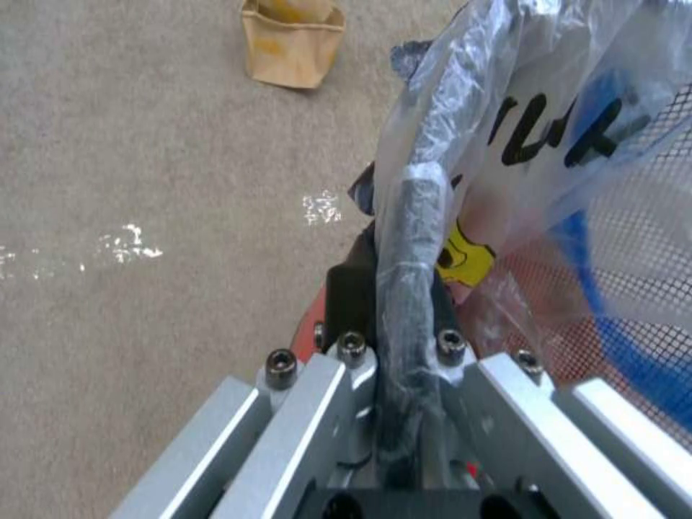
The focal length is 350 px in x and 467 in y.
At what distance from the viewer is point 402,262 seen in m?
0.10

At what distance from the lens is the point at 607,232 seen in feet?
0.64

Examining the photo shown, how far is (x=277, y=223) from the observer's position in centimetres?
51.0

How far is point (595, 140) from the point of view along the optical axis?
15.5cm

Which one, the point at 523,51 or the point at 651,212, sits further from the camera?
the point at 651,212

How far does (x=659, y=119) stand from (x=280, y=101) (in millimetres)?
521

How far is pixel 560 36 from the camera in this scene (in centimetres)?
12.3

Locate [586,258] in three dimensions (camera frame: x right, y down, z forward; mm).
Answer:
(143, 0, 207)

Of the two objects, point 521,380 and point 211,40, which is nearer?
point 521,380

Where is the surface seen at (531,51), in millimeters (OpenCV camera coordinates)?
(68, -56, 127)

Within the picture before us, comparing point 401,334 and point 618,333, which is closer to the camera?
point 401,334

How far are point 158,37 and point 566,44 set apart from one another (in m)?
0.62

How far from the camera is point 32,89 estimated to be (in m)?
0.49

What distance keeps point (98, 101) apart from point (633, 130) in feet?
1.99

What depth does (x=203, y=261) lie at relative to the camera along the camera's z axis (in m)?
0.46

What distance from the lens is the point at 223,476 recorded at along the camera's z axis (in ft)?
0.24

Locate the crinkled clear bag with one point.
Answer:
(462, 122)

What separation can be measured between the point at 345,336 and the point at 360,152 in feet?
1.71
